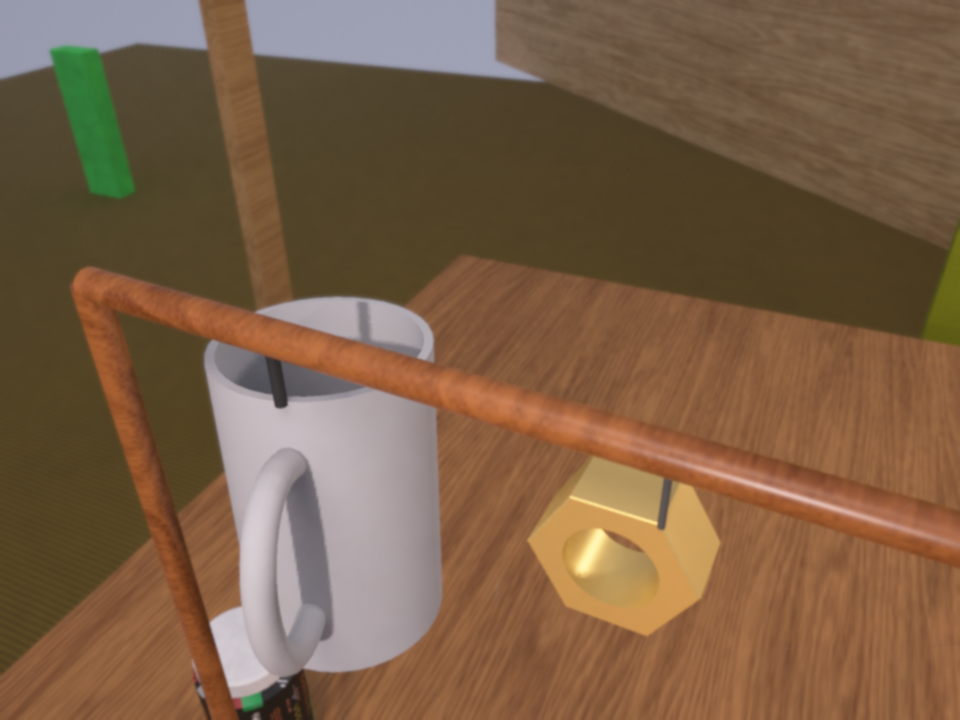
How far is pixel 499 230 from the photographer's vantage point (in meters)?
2.86

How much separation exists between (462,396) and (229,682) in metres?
0.39

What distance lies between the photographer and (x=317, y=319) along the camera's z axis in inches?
11.33

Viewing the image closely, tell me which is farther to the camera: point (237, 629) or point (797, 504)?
point (237, 629)

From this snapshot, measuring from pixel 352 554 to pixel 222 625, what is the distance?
0.32 meters

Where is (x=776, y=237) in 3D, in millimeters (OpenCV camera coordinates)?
(1035, -428, 2778)

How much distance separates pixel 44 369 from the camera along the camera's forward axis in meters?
2.13

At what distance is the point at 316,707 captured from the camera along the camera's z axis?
599 millimetres

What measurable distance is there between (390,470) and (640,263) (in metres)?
2.46

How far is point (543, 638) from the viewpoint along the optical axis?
0.65 meters

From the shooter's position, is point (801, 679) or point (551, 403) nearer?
point (551, 403)

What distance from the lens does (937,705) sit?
593 mm

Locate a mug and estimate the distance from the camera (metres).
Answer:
[337,497], 0.242 metres

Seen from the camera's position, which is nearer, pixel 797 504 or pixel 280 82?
pixel 797 504

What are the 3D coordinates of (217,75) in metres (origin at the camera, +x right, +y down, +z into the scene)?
(-0.484, -0.525, 1.468)

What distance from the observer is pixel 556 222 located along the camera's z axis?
2.92 meters

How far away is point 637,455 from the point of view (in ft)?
0.55

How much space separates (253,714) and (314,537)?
315 millimetres
